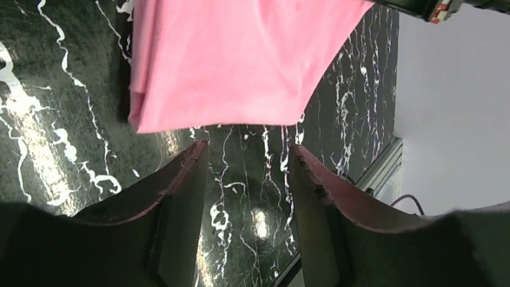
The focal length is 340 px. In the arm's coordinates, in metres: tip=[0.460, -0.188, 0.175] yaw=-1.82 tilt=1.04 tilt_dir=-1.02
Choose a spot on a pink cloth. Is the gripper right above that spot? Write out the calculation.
Pink cloth: pixel (246, 14)
Spot straight below the gripper: (84, 100)
Gap right in the image ≈ 0.126 m
Gap up in the image ≈ 0.067 m
Image right, in the arm's axes = (cos(yaw), sin(yaw)) = (cos(-1.82), sin(-1.82)) = (-0.247, -0.969)
Image up, in the arm's axes = (-sin(yaw), cos(yaw)) = (0.969, -0.247)
Move = gap right * image right + gap up * image up = 0.126 * (-0.247, -0.969) + 0.067 * (0.969, -0.247) = (0.034, -0.139) m
Target = tip + move = (0.460, -0.188) + (0.034, -0.139) = (0.494, -0.327) m
Distance to move = sqrt(0.034^2 + (-0.139)^2) = 0.143 m
Lined up (within 0.02 m)? 0.143 >= 0.02, so no
